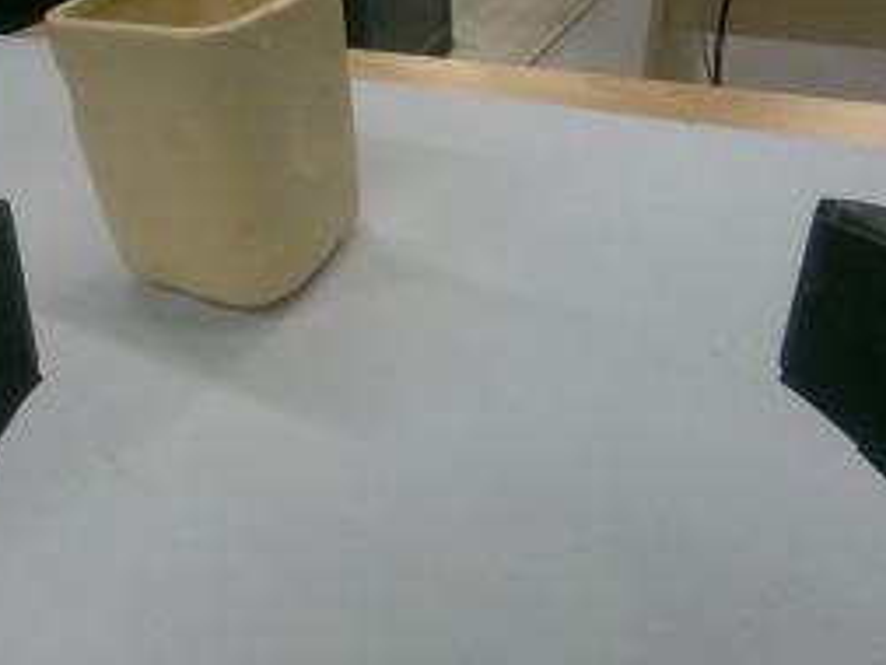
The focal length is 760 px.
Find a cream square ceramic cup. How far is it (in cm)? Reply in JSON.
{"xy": [201, 61], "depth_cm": 23.0}
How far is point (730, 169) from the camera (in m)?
0.351
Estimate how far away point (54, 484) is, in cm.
23.2
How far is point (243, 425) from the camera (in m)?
0.246
